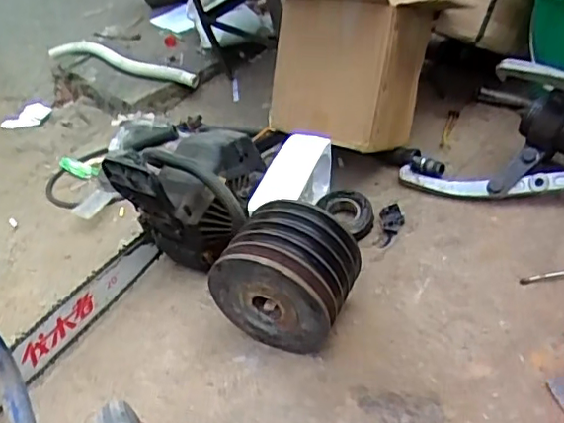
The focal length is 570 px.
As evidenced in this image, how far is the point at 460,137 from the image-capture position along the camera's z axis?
930 mm

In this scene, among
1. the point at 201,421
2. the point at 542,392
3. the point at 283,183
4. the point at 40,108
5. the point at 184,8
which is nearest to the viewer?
the point at 542,392

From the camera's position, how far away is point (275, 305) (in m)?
0.836

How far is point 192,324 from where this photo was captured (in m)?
0.974

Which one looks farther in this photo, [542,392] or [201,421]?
[201,421]

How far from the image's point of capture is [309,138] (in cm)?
92.3

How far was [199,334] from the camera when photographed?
95.9 cm

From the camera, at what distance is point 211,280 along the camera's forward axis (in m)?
0.872

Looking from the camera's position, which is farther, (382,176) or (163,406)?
(382,176)

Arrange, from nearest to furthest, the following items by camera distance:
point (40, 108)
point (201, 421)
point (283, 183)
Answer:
1. point (201, 421)
2. point (283, 183)
3. point (40, 108)

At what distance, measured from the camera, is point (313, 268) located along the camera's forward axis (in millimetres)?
797

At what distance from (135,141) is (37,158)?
0.257m

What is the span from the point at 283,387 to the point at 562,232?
0.481 metres

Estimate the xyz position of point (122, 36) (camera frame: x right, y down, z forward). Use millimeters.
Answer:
(-295, -325, 1059)

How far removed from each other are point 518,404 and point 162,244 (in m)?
0.613

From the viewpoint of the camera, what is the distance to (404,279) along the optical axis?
92.8 cm

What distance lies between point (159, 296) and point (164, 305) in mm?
23

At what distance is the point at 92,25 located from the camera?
107.2 cm

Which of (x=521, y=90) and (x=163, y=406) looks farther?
(x=163, y=406)

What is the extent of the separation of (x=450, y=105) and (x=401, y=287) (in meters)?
0.308

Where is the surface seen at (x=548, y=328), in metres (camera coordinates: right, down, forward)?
(0.380, 0.167, 0.812)

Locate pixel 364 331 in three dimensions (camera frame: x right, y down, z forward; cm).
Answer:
(13.1, 18.9, 89.9)

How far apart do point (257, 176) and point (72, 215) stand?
39.8 centimetres
